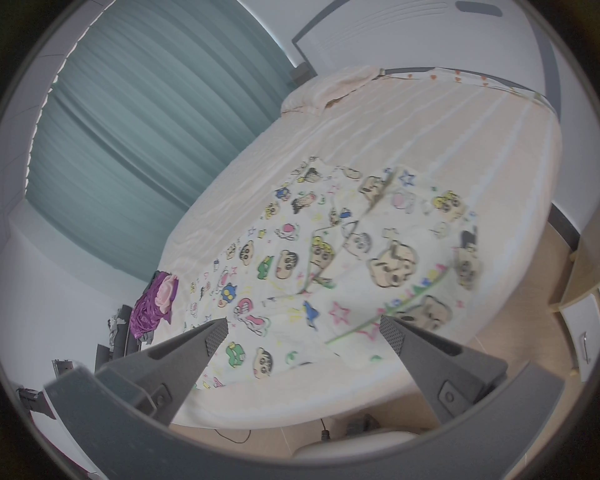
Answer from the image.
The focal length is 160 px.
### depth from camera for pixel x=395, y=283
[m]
approximately 0.148 metres

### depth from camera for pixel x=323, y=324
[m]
approximately 0.171 metres

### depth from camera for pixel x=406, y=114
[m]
approximately 0.294 metres

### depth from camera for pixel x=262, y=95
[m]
approximately 1.147 metres

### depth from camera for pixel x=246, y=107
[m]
approximately 1.167 metres

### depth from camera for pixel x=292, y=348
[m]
approximately 0.178 metres

